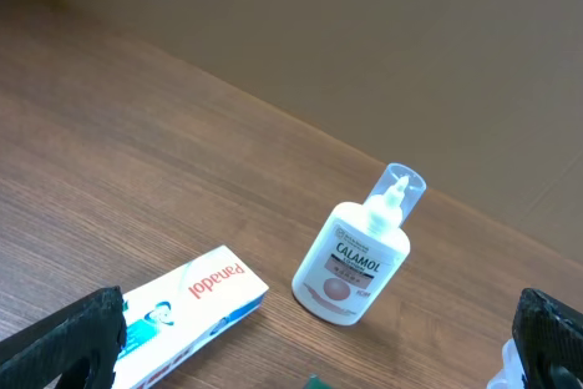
The left-right offset of the white label at (353,263) with respect to the end effector is 2 cm to the right.
For the fingertips to be even with the white label at (353,263), the arm must advance 16 cm.
